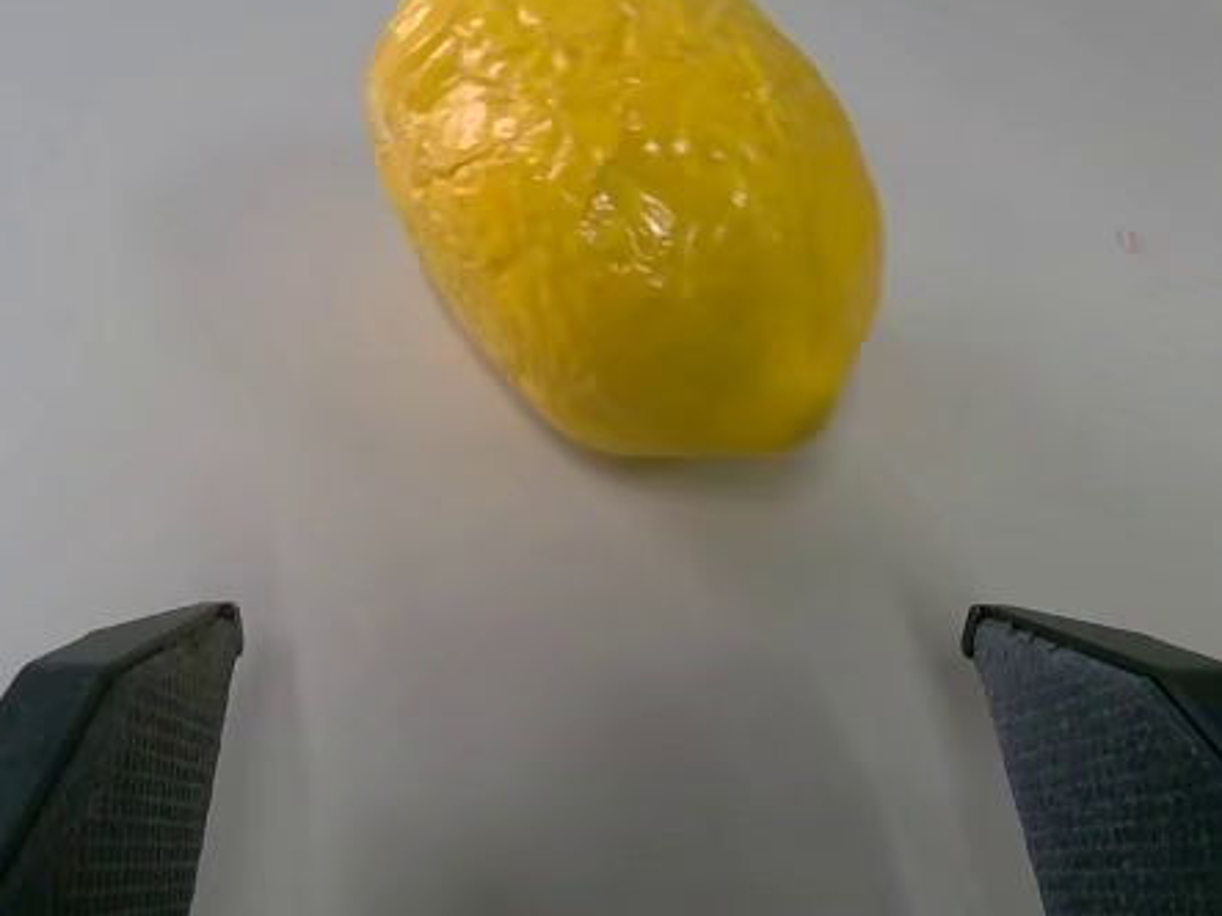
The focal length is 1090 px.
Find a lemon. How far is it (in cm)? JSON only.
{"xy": [627, 188], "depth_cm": 10.6}
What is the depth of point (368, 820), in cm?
10.5
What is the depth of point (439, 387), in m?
0.137
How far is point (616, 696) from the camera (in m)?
0.113
